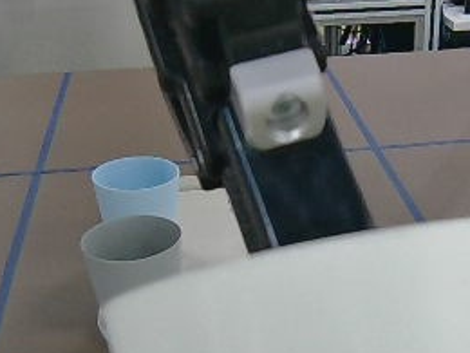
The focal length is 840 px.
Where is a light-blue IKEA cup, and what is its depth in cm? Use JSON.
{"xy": [136, 183], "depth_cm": 77.9}
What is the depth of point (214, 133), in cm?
19.6
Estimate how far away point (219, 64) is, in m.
0.17
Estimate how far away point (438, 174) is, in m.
0.96
